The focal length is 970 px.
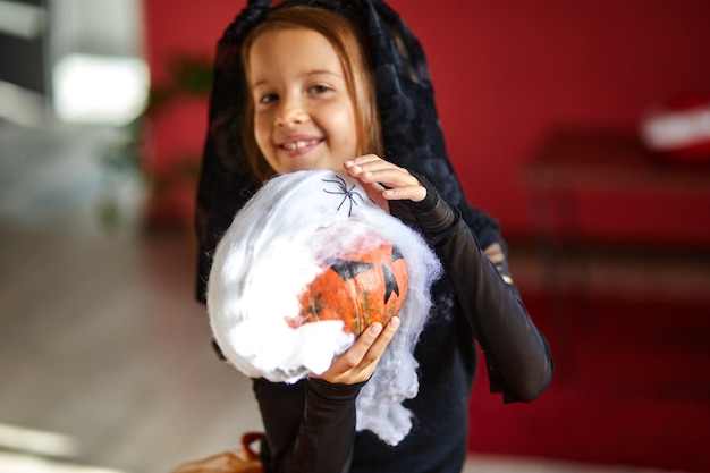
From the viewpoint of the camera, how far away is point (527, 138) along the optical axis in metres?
4.88

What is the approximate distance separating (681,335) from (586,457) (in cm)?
116

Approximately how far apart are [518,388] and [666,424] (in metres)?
2.32

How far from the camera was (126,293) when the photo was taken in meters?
4.67

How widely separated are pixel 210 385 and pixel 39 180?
3.04 m

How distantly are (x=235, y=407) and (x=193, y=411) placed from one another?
155 mm

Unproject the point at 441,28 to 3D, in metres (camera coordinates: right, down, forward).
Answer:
(0.43, -1.02, 4.80)

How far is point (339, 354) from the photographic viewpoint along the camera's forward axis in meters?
1.12

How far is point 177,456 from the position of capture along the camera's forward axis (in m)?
3.25

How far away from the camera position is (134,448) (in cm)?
331

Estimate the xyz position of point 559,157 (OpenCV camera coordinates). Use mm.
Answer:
(768, -298, 3646)

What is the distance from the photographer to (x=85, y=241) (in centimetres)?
540

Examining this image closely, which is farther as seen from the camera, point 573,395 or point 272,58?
point 573,395

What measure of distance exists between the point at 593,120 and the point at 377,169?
383cm

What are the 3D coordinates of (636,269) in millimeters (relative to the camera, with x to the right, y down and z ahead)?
(1387, 162, 4785)

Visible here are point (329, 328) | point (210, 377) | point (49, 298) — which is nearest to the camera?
point (329, 328)

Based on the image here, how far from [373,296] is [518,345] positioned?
29 cm

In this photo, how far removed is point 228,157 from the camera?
4.91 ft

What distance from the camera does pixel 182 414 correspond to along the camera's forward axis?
355cm

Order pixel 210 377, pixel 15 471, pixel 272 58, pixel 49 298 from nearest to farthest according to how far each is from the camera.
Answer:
pixel 272 58 < pixel 15 471 < pixel 210 377 < pixel 49 298

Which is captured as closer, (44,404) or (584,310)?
(44,404)

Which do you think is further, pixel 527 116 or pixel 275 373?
pixel 527 116

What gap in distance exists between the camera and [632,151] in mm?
3703
